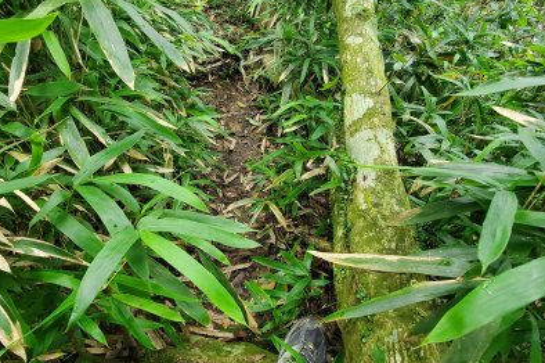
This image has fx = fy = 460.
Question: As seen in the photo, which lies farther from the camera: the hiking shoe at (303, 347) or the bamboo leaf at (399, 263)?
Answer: Looks like the hiking shoe.

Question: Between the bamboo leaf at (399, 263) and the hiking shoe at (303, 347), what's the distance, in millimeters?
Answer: I get 410 mm.

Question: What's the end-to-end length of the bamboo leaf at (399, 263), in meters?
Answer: Looks like 0.213 m.

